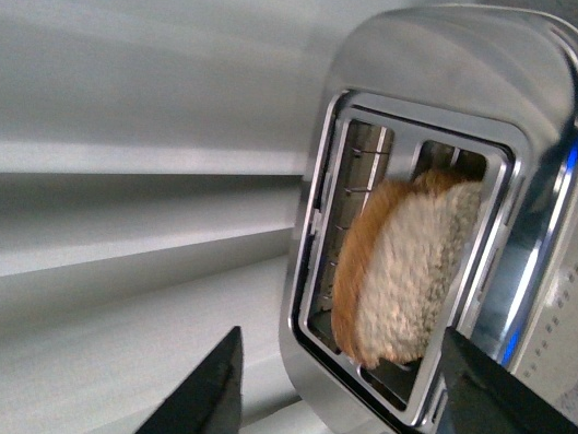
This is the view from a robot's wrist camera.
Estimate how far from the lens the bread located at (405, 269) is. The bread located at (405, 269) has a depth from the camera of 0.200 metres.
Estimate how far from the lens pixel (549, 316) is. Pixel (549, 316) has a depth from the camera of 0.188 metres.
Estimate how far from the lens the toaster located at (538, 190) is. The toaster located at (538, 190) has a depth from the camera of 0.167 metres.
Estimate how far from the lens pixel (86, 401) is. Pixel (86, 401) has a depth from the camera of 0.283 metres.
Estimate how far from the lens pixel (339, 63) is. Pixel (339, 63) has a depth from the camera of 0.250 metres.
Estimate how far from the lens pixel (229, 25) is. Pixel (229, 25) has a depth from the camera of 0.312 metres.
